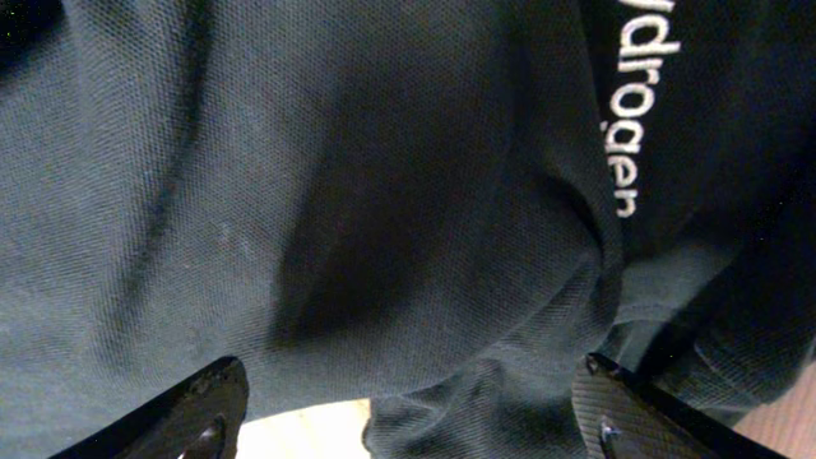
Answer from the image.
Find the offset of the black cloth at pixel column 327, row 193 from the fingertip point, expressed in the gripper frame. Left 19 mm, up 37 mm and forward 21 mm.
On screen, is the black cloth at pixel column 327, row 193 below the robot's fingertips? No.
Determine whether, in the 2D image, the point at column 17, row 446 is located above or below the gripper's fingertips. Below.
